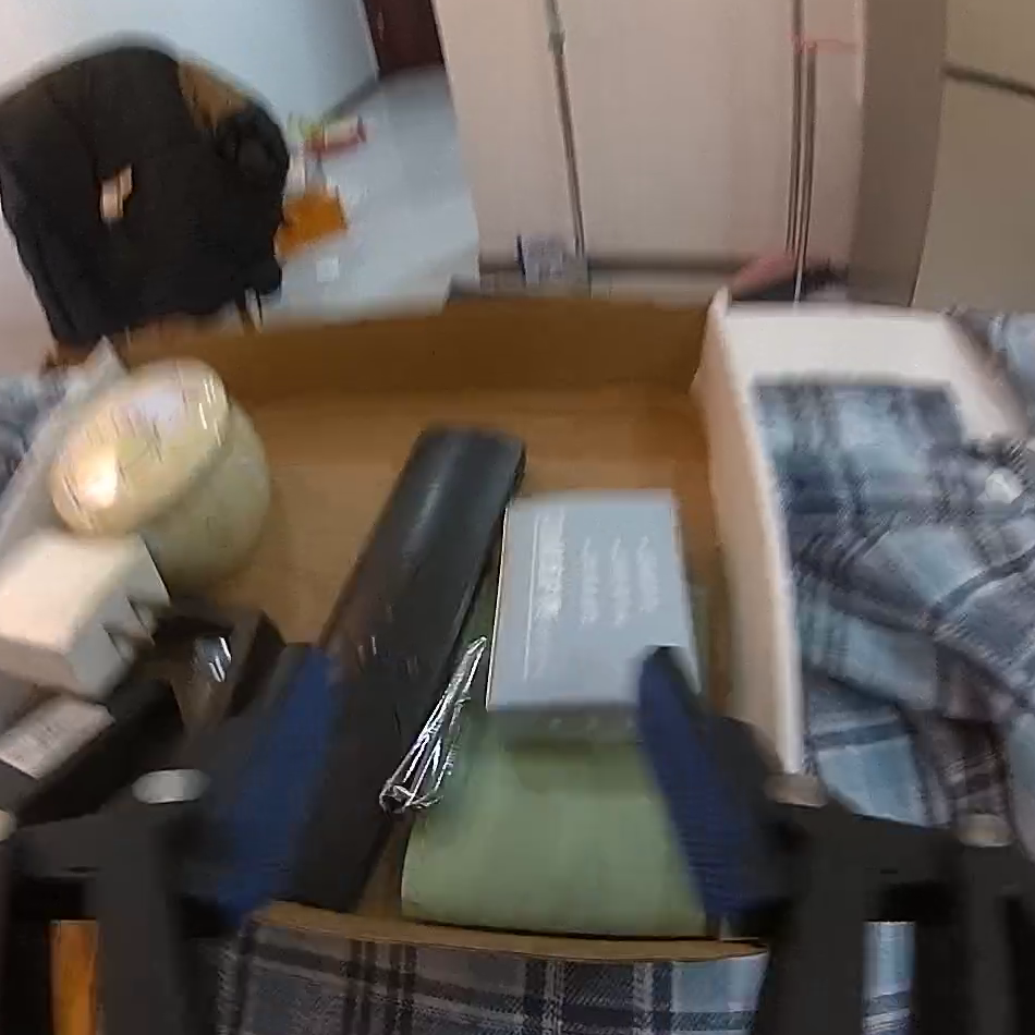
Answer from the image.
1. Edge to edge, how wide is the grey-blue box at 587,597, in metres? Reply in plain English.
About 0.047 m, judging by the image.
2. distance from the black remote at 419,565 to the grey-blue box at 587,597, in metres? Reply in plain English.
It's about 0.052 m.
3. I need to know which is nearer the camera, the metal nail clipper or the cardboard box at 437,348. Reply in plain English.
That's the metal nail clipper.
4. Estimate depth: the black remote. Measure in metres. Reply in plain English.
The depth is 0.187 m.
